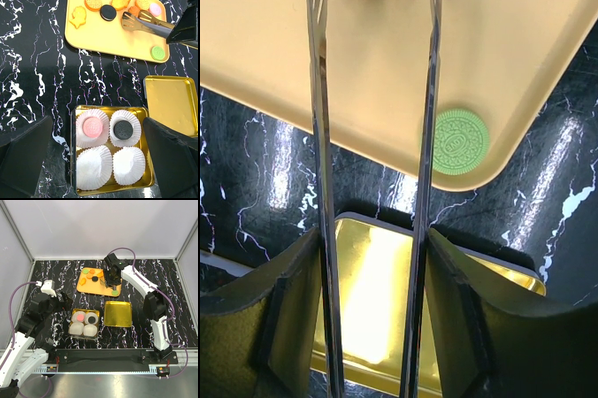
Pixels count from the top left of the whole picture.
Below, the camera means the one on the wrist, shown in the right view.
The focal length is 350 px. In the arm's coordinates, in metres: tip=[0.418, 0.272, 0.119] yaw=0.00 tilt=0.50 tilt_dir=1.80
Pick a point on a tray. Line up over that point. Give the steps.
Tray: pixel (222, 35)
Where the gripper would land: (390, 167)
Offset right in the image ≈ -0.111 m
Offset up in the image ≈ 0.084 m
Image right, in the arm's axes = (cos(yaw), sin(yaw)) = (cos(0.00), sin(0.00)) = (1.000, 0.000)
Image up, in the arm's axes = (-sin(yaw), cos(yaw)) = (0.000, 1.000)
Move = offset right × image right + offset up × image up = -0.111 × (1.000, 0.000) + 0.084 × (0.000, 1.000) = (-0.111, 0.084) m
Goal = tip + move = (0.418, 0.272) + (-0.111, 0.084) = (0.307, 0.356) m
Distance to move = √((-0.111)² + 0.084²) = 0.139 m
Lined up before the move (within 0.02 m)? 0.139 ≥ 0.02, so no
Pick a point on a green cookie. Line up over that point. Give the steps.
Green cookie: pixel (459, 141)
Where the gripper would land: (390, 167)
Offset right in the image ≈ 0.044 m
Offset up in the image ≈ 0.018 m
Image right, in the arm's axes = (cos(yaw), sin(yaw)) = (cos(0.00), sin(0.00)) = (1.000, 0.000)
Image up, in the arm's axes = (-sin(yaw), cos(yaw)) = (0.000, 1.000)
Move = offset right × image right + offset up × image up = 0.044 × (1.000, 0.000) + 0.018 × (0.000, 1.000) = (0.044, 0.018) m
Goal = tip + move = (0.418, 0.272) + (0.044, 0.018) = (0.462, 0.290) m
Distance to move = √(0.044² + 0.018²) = 0.048 m
Lined up before the move (within 0.02 m)? 0.048 ≥ 0.02, so no
